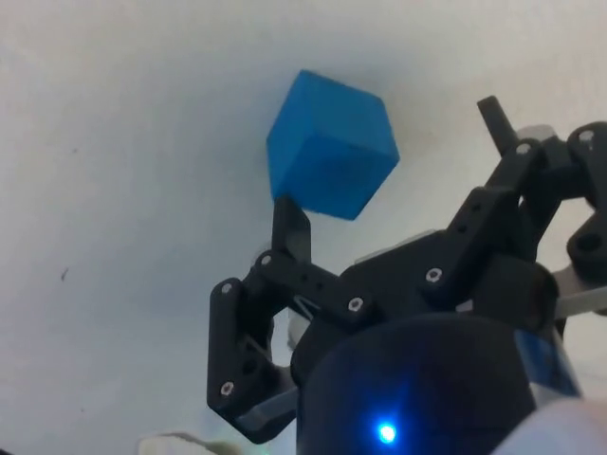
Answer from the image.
**Question:** Estimate how far from the lens the point at [41, 402] is. (in inches) Digits only.
**Answer:** 21.3

**Question:** Find the distance between the point at [131, 402] and the camera. (in inches) Digits only.
**Answer:** 22.0

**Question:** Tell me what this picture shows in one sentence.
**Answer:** A black robotic gripper with a glowing blue light reaches toward a blue cube on a pale surface.

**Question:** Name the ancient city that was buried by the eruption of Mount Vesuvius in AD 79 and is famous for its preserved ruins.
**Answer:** The city was Pompeii.

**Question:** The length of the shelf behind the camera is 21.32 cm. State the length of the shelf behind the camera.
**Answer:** The shelf behind the camera is 21.32 cm long.

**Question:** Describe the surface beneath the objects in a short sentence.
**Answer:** The surface is a plain, pale, off-white one with a few small dark specks.

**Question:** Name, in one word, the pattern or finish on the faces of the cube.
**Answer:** Plain

**Question:** Which is nearest the camera out of the blue cube located at [333, 157] and the point at [126, 246]?
**Answer:** blue cube located at [333, 157]

**Question:** Camera-to-point at [150, 212] range? (in inches) Digits only.
**Answer:** 14.3

